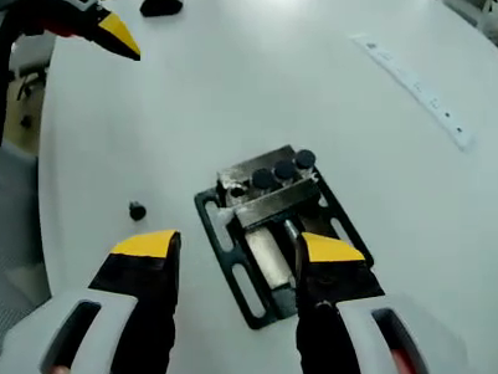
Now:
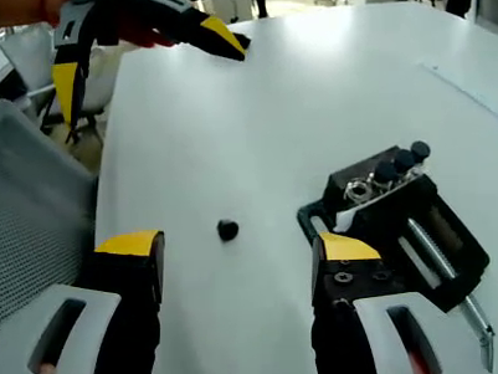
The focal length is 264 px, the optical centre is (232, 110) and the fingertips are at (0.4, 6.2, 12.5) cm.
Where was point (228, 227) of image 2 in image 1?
[137, 210]
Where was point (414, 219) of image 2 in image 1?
[291, 220]
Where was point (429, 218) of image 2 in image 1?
[312, 219]
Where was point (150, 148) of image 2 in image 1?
[79, 130]
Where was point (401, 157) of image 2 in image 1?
[282, 166]
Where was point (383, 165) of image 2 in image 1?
[261, 173]
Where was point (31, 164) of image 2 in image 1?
out of view
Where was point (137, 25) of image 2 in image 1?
[50, 20]
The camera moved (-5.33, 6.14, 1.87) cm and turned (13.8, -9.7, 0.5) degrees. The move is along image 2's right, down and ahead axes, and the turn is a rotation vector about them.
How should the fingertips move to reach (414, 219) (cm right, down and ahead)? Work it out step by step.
Match in image 1: (291, 220)
Lens distortion: too large to triangulate
Depth by eye ≈ 15.4 cm
Right of the camera ≈ 13.9 cm
Down from the camera ≈ 8.3 cm
Offset = (right, down, depth) - fingertips = (13.9, 8.3, 15.4) - (0.4, 6.2, 12.5) = (13.5, 2.1, 2.9) cm
Would closing now pinch that exact spot? no
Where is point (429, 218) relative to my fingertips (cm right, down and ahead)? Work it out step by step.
Match in image 1: (312, 219)
Lens distortion: too large to triangulate
Depth by eye ≈ 15.3 cm
Right of the camera ≈ 15.6 cm
Down from the camera ≈ 8.5 cm
Offset = (right, down, depth) - fingertips = (15.6, 8.5, 15.3) - (0.4, 6.2, 12.5) = (15.2, 2.3, 2.8) cm
Would closing now pinch that exact spot? no
